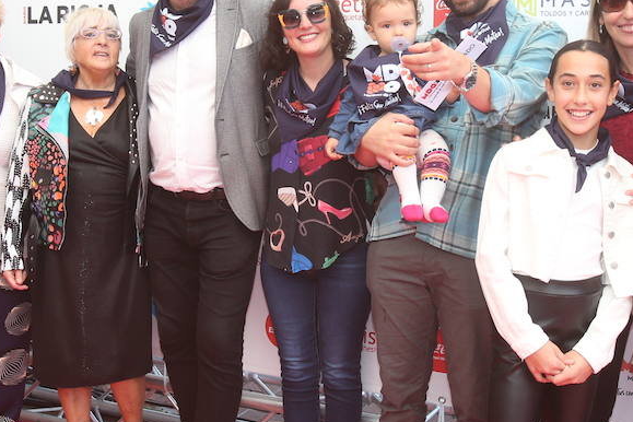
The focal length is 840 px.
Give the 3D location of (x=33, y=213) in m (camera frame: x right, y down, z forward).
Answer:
(-1.03, 0.01, 3.05)

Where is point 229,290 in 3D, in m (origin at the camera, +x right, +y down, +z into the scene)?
(-0.31, 0.28, 2.97)

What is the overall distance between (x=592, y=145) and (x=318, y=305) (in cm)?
110

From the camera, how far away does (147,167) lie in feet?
9.85

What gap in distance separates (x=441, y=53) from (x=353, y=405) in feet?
4.30

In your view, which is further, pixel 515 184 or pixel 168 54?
pixel 168 54

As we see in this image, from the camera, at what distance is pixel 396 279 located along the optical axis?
2633mm

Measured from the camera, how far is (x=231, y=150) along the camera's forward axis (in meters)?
2.88

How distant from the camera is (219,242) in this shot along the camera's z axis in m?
2.96

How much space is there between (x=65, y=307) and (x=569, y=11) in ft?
7.06

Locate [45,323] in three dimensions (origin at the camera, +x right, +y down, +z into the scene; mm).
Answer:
(-1019, 418, 3184)

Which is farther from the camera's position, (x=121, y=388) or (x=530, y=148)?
(x=121, y=388)

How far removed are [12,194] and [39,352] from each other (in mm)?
627

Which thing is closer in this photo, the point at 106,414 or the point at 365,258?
the point at 365,258

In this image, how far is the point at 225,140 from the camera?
9.43 feet

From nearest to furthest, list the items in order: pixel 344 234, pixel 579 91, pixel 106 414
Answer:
pixel 579 91
pixel 344 234
pixel 106 414

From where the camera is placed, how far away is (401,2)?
254 centimetres

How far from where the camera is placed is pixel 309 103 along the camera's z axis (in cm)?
275

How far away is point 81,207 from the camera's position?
3057mm

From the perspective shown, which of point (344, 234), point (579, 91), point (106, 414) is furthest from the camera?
point (106, 414)

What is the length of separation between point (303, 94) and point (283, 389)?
1030mm

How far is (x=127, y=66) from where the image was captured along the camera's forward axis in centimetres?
317

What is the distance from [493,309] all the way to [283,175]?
0.88 metres
